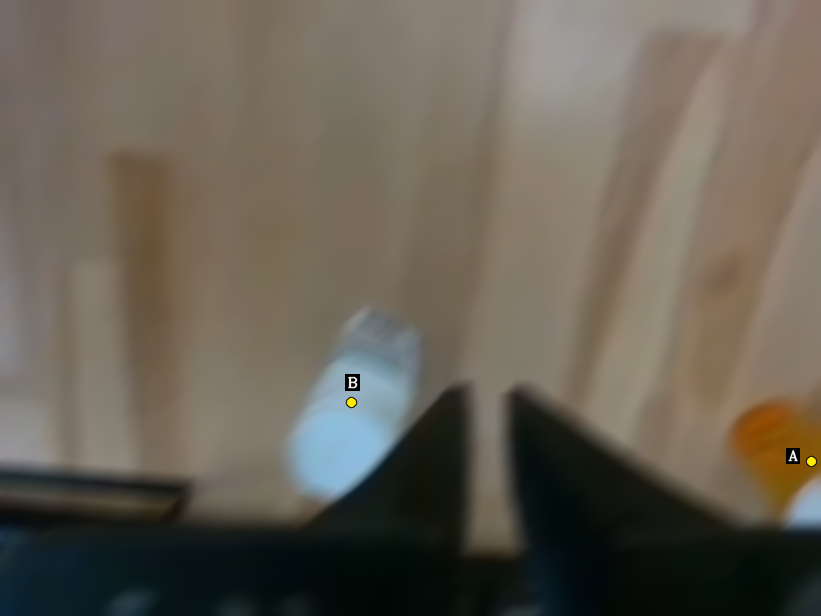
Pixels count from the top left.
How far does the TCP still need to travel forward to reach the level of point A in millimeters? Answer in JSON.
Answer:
{"result_mm": 109}
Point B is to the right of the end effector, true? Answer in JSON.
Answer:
{"result": false}
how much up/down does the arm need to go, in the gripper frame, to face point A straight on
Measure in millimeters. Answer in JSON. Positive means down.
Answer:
{"down_mm": 89}
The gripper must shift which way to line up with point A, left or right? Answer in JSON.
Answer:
{"result": "right"}
